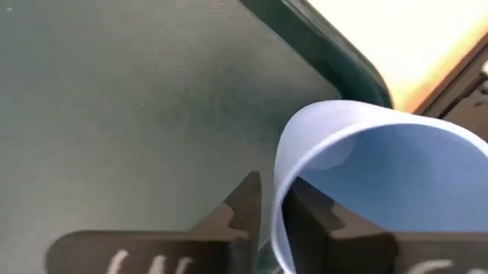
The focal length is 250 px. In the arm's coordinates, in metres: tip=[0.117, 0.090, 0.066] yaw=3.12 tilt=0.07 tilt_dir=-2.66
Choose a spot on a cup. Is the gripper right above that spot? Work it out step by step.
Cup: at (381, 183)
Going straight down, the gripper lands at: (253, 130)
Error right in the picture ≈ 0.069 m
Error up in the picture ≈ -0.018 m
Picture right, in the arm's axes = (cos(yaw), sin(yaw)) = (cos(3.12), sin(3.12)) = (-1.000, 0.022)
Picture up, in the arm's axes = (-sin(yaw), cos(yaw)) = (-0.022, -1.000)
Move = error right × picture right + error up × picture up = 0.069 × (-1.000, 0.022) + (-0.018) × (-0.022, -1.000) = (-0.069, 0.020) m
New position = tip + move = (0.117, 0.090) + (-0.069, 0.020) = (0.048, 0.110) m
Distance to move = √((-0.069)² + 0.020²) = 0.072 m
Lined up (within 0.02 m)? 0.072 ≥ 0.02, so no
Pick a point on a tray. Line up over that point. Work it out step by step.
Tray: at (137, 99)
Going straight down, the gripper lands at: (253, 130)
Error right in the picture ≈ -0.080 m
Error up in the picture ≈ 0.023 m
Picture right, in the arm's axes = (cos(yaw), sin(yaw)) = (cos(3.12), sin(3.12)) = (-1.000, 0.022)
Picture up, in the arm's axes = (-sin(yaw), cos(yaw)) = (-0.022, -1.000)
Move = error right × picture right + error up × picture up = -0.080 × (-1.000, 0.022) + 0.023 × (-0.022, -1.000) = (0.079, -0.025) m
New position = tip + move = (0.117, 0.090) + (0.079, -0.025) = (0.196, 0.065) m
Distance to move = √(0.079² + (-0.025)²) = 0.083 m
Lined up already (within 0.02 m)? 0.083 ≥ 0.02, so no
